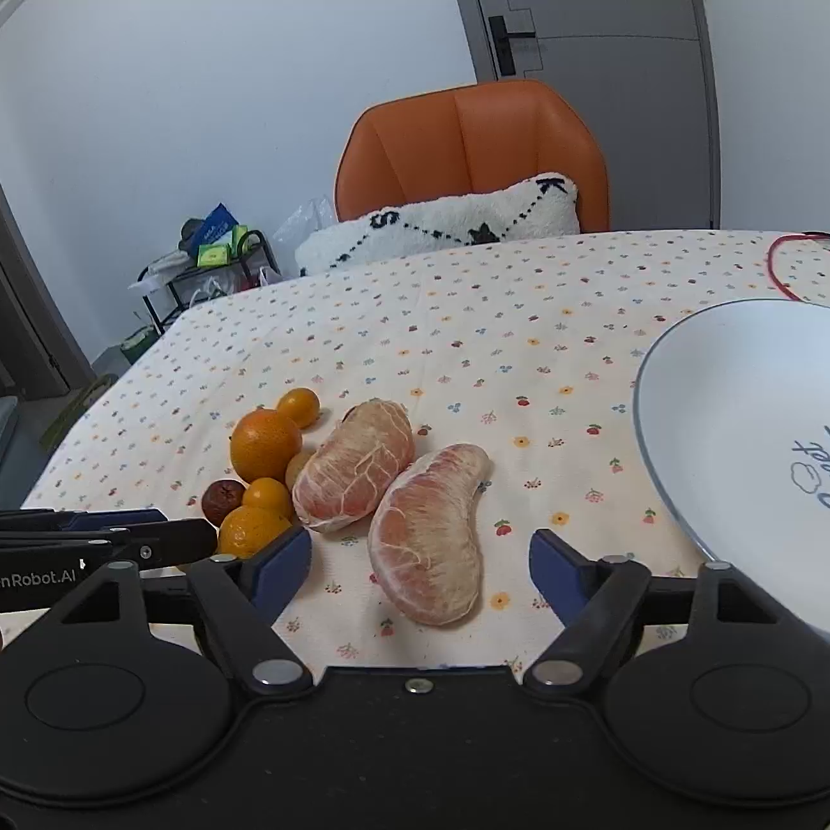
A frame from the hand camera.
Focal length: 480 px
After trading the spots of the peeled pomelo segment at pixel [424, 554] and the glossy round orange at pixel [265, 442], which way would the glossy round orange at pixel [265, 442] have moved in the picture, right or left?
right
To turn away from the white plate at pixel [772, 413], should the wrist camera pan left or right?
left
To shift a digital zoom from framing the peeled pomelo segment to framing the glossy round orange at pixel [265, 442], which horizontal direction must the view pan in the image, right or left?
left
